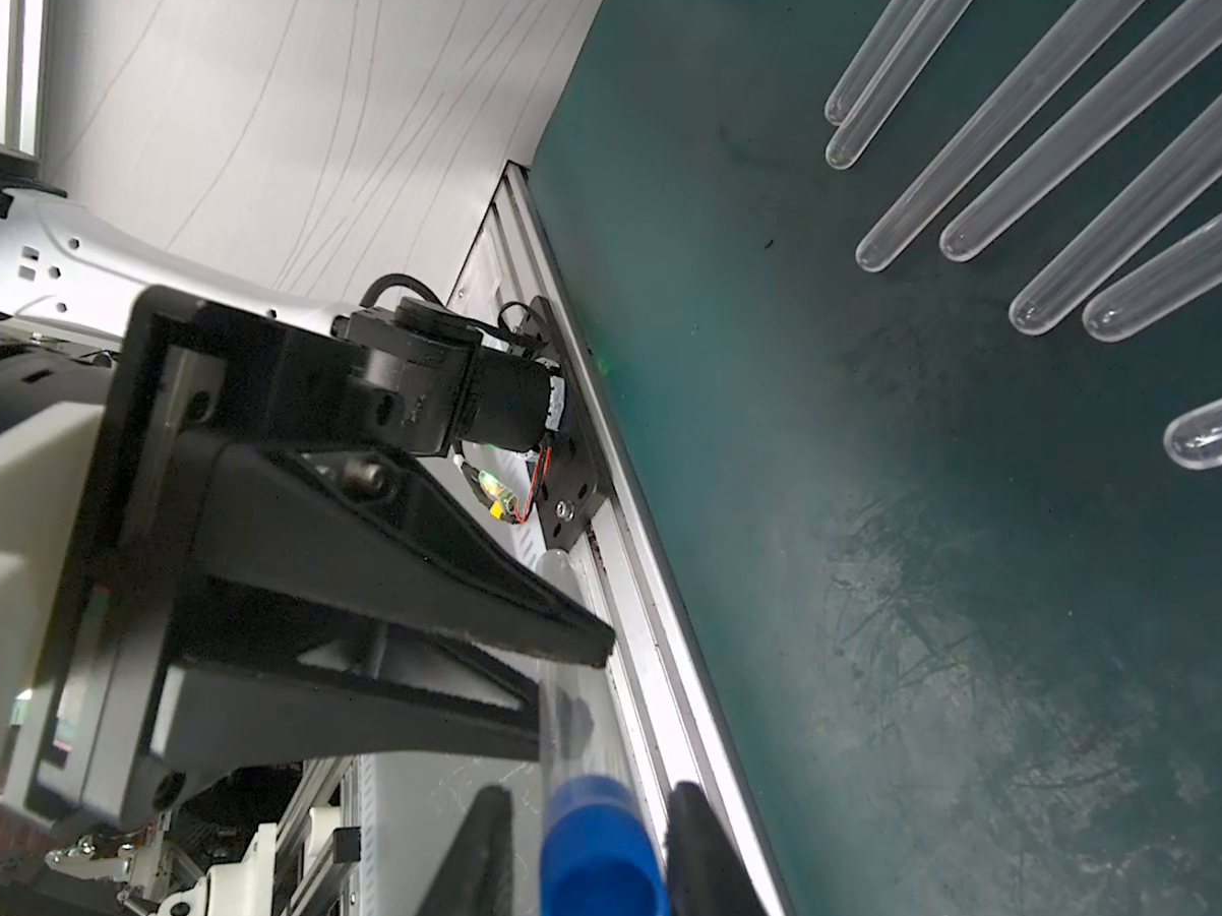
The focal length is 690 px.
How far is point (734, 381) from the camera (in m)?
0.340
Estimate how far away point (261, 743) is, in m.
0.123
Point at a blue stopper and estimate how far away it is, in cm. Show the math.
Position in the image: (603, 898)
Edge pixels: (540, 885), (659, 868)
Size in pixels = √((659 − 540)² + (885 − 868)²) = 120 px
Real size ≈ 1.3 cm
Depth = focal length × real size / size in pixels = 690 × 1.3 / 120 = 7.5 cm
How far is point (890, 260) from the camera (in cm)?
27.4
